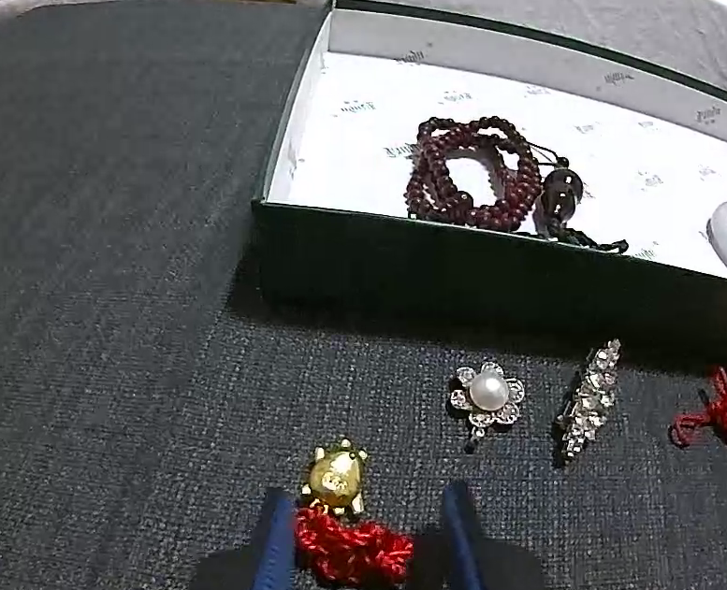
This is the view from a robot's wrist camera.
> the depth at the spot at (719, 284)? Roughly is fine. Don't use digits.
Fifteen centimetres.
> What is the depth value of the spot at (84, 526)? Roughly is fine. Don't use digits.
Eleven centimetres.
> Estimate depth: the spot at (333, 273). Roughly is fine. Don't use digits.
Sixteen centimetres.
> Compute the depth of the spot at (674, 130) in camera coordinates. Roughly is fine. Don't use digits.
Thirty-two centimetres.
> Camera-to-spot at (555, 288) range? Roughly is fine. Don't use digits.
Sixteen centimetres.
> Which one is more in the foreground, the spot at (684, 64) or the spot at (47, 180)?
The spot at (47, 180).
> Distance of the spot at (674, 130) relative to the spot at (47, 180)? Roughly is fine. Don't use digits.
Thirty-five centimetres.
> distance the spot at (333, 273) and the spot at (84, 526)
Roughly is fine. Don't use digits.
Nine centimetres.
